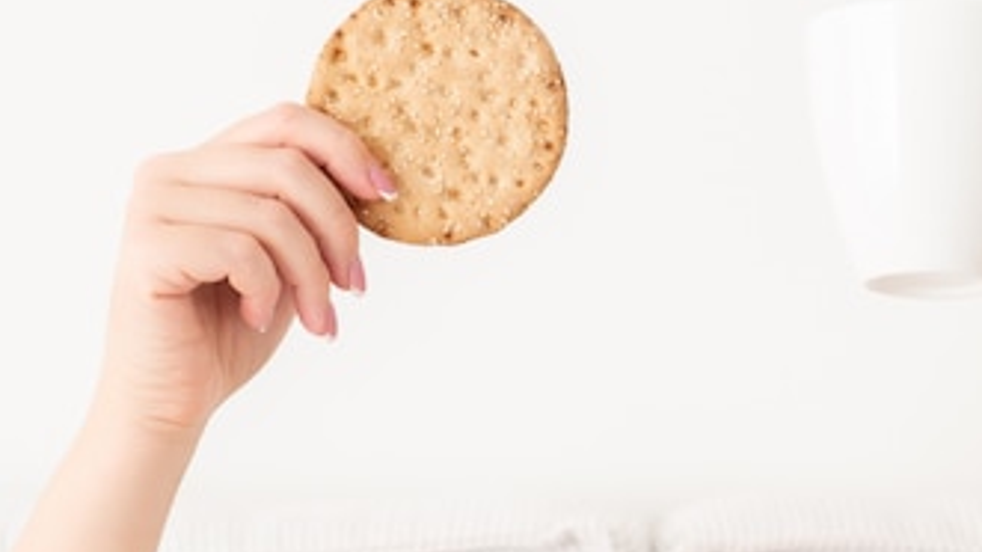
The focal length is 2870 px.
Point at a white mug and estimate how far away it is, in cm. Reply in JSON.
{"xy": [938, 135], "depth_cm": 92.8}
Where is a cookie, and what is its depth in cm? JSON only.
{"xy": [446, 108], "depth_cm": 100.9}
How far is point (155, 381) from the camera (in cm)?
100.8
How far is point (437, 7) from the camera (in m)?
1.019
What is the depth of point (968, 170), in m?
0.935
